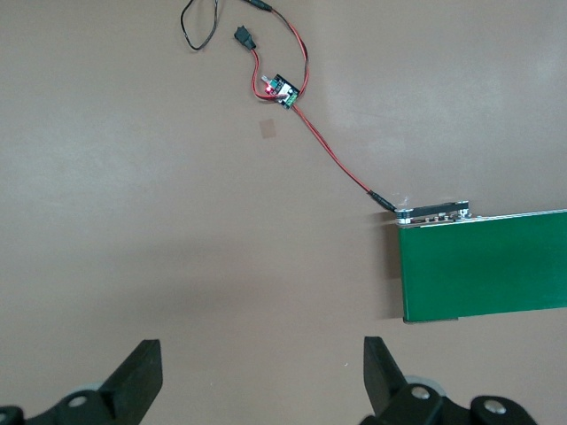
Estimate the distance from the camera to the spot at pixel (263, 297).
approximately 60.4 cm
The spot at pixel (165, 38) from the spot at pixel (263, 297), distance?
approximately 46.4 cm
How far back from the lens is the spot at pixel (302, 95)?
approximately 56.2 cm
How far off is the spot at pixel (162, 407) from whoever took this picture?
approximately 63.5 cm
